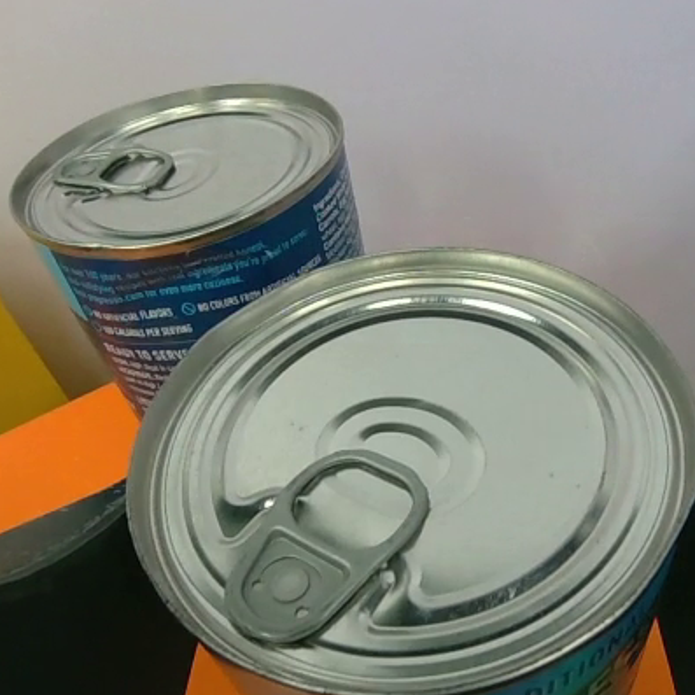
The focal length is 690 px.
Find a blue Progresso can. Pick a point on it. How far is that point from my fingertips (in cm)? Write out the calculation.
Where the fingertips would meet: at (427, 450), depth ≈ 14.9 cm
Blue Progresso can: at (184, 203), depth ≈ 16.7 cm
Forward = object depth - fingertip depth = 16.7 - 14.9 = 1.8 cm
Right of the fingertips ≈ -6.0 cm
Down from the fingertips ≈ -5.8 cm
Distance = √(forward² + right² + down²) = √(1.8² + (-6.0)² + (-5.8)²) = 8.5 cm
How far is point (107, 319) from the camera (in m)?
0.168
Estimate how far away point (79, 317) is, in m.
0.178
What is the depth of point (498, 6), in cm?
29.8
